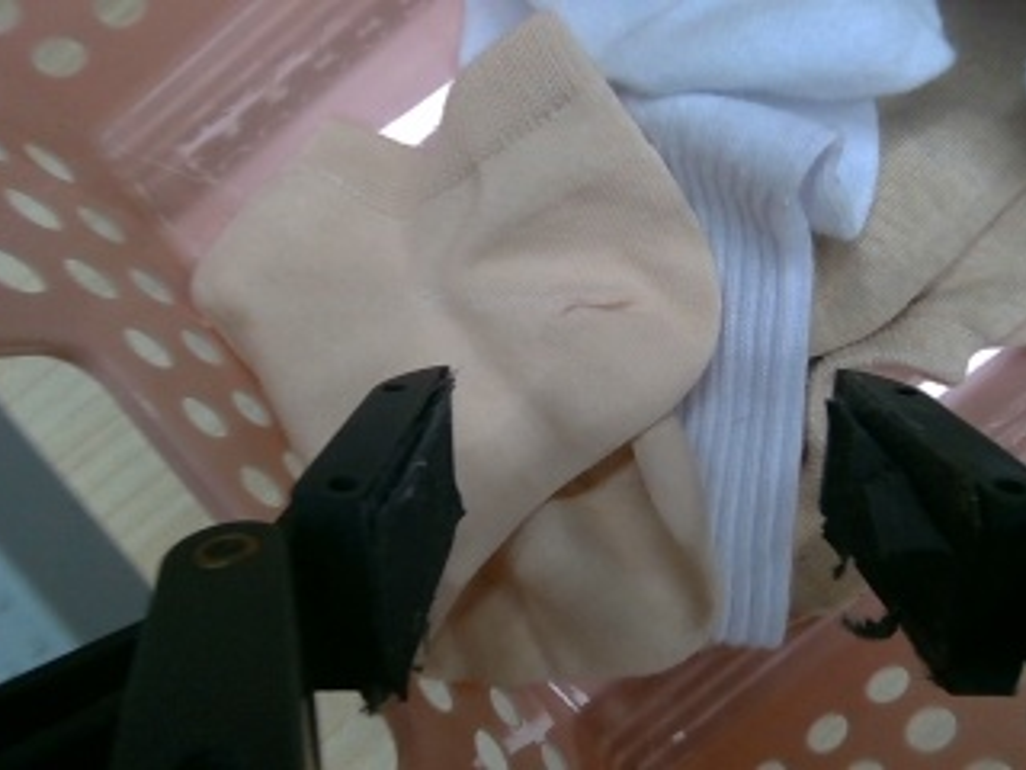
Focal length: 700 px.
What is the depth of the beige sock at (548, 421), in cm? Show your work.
Actual size ≈ 12.0 cm
Opposite edges: (369, 136), (692, 649)
Size in the image = sqrt((692 - 369)^2 + (649 - 136)^2) = 606 px
Distance = focal length * actual size / size in the image = 700 * 12.0 / 606 = 13.9 cm
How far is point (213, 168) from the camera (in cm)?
15.2
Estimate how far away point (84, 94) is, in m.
0.139
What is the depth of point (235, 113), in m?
0.151
